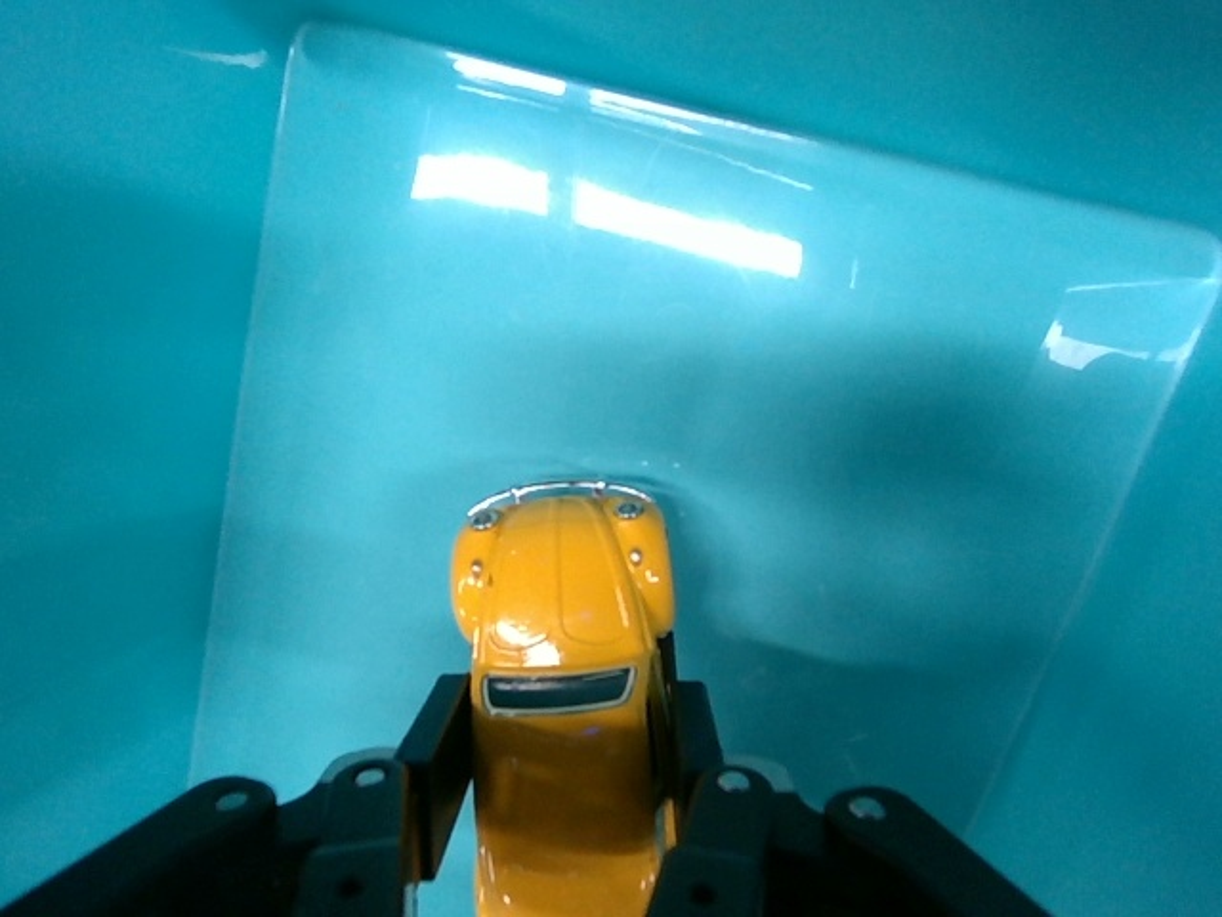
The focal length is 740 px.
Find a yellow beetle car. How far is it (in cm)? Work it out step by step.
Pixel: (562, 587)
Edge pixels: (474, 703), (667, 697)
Apparent size = √((667 − 474)² + (703 − 697)²) = 193 px
Actual size ≈ 3.8 cm
Distance = focal length × actual size / apparent size = 740 × 3.8 / 193 = 14.6 cm
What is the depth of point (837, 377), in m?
0.177
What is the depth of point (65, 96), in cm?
13.4
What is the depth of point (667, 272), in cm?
18.0
